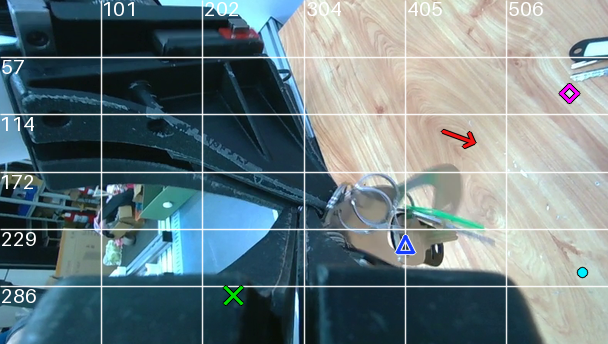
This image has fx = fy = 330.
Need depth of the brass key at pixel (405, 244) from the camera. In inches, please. 6.8
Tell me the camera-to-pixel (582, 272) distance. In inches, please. 10.8
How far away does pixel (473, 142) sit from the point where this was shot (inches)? 14.3
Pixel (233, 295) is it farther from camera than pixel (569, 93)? no
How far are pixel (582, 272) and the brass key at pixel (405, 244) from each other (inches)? 8.3
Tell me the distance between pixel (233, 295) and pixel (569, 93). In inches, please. 15.2
